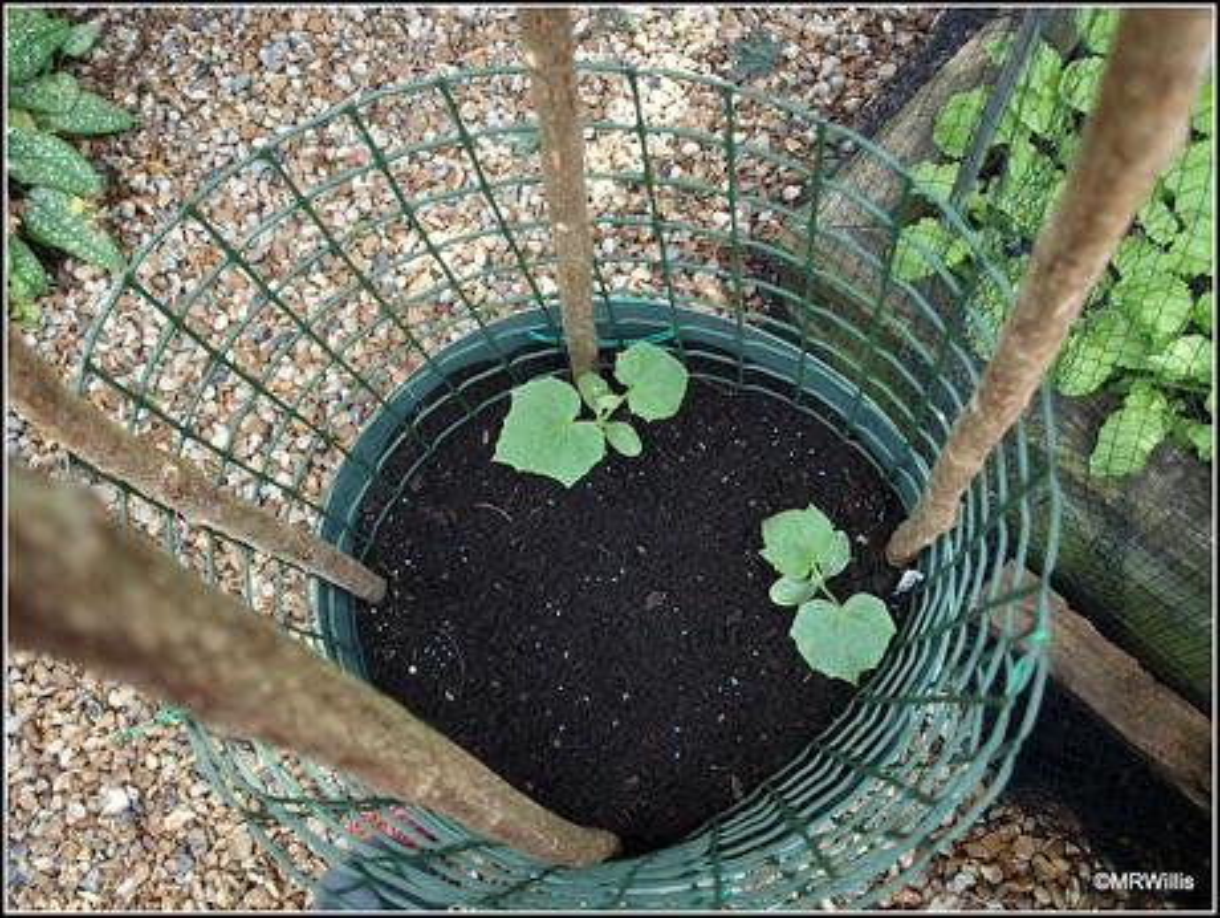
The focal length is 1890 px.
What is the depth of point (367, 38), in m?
1.47
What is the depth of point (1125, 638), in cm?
124.3
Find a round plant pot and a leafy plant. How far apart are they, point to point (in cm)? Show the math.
Round plant pot: at (812, 768), depth ≈ 115.4 cm
Leafy plant: at (579, 439), depth ≈ 117.9 cm
Gap across the image ≈ 24.7 cm
Depth gap = 117.9 − 115.4 = 2.5 cm
Straight-line distance = √(gap across the image² + depth gap²) = √(24.7² + 2.5²) = 24.8 cm
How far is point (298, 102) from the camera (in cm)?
145.9
